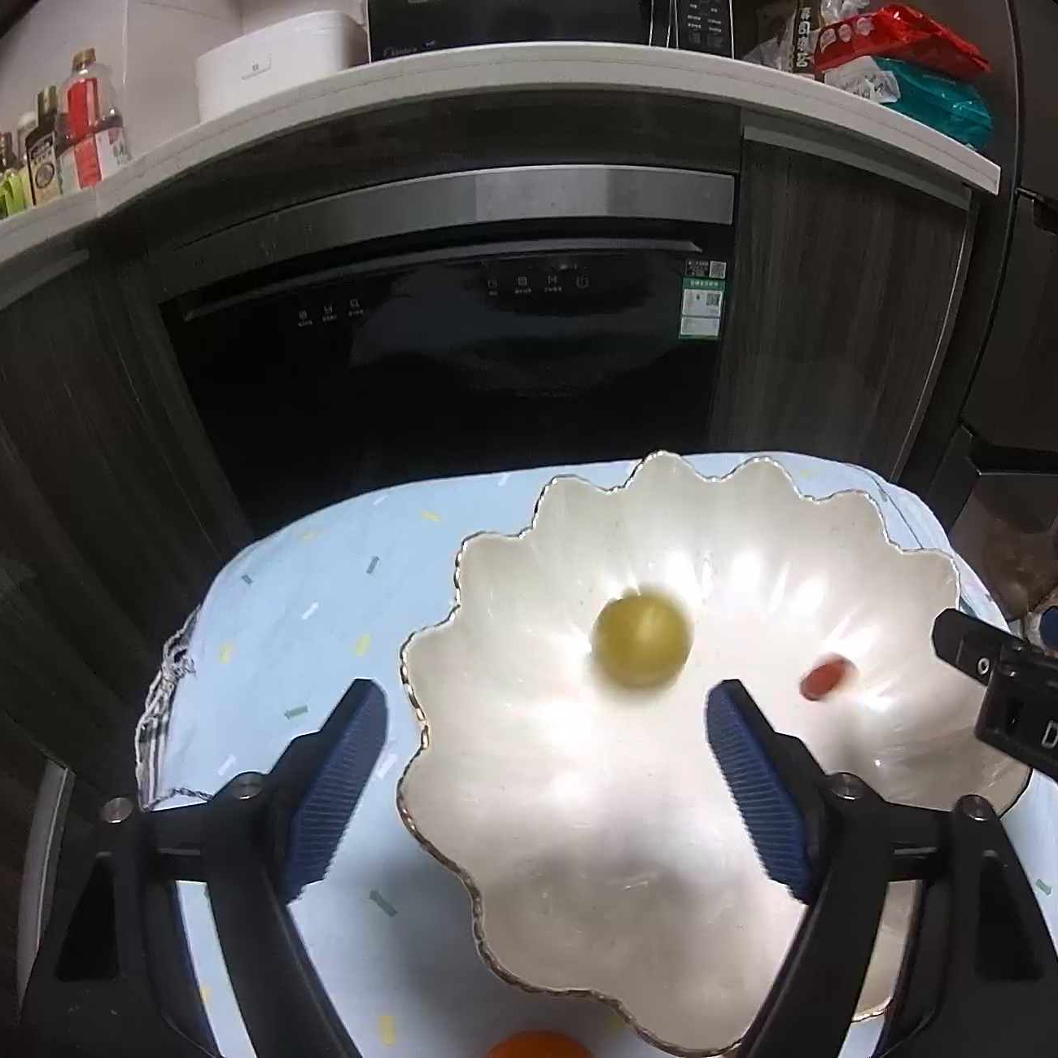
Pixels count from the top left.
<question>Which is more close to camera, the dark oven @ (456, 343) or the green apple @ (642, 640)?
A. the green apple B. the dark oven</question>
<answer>A. the green apple</answer>
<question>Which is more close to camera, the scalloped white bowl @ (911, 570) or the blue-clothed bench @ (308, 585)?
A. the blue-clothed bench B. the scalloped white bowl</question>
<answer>B. the scalloped white bowl</answer>
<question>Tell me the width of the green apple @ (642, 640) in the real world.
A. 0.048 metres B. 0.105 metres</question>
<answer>A. 0.048 metres</answer>
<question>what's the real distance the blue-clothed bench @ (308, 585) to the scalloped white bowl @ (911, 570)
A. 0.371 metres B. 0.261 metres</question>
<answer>A. 0.371 metres</answer>
